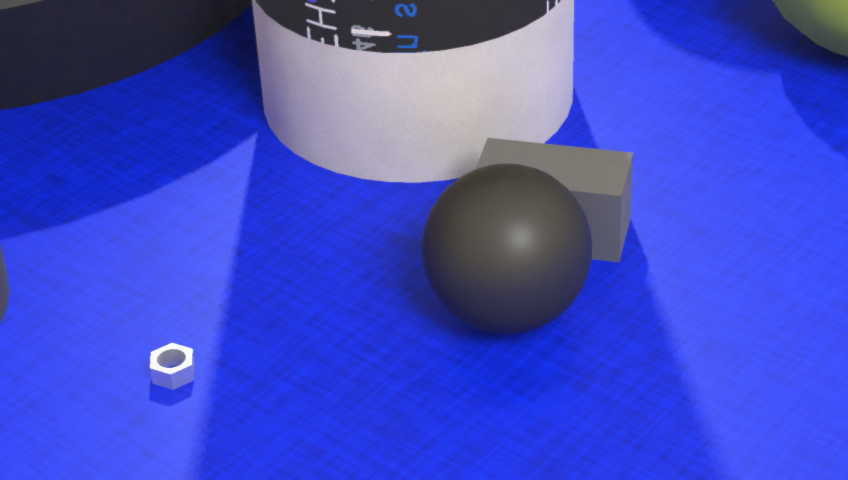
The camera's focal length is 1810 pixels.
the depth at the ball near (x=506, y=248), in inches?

Roughly 15.8 inches from the viewpoint.

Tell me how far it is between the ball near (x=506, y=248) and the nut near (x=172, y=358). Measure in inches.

approx 3.3 inches

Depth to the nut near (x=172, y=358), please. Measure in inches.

It's roughly 16.6 inches from the lens.

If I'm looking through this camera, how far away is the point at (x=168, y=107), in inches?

20.2 inches or so.

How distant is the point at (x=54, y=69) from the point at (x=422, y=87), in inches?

It's about 4.4 inches.

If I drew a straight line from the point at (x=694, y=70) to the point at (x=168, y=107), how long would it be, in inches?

Straight line: 5.9 inches.

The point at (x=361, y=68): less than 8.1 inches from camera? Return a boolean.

false

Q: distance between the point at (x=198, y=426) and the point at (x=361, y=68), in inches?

~4.2 inches

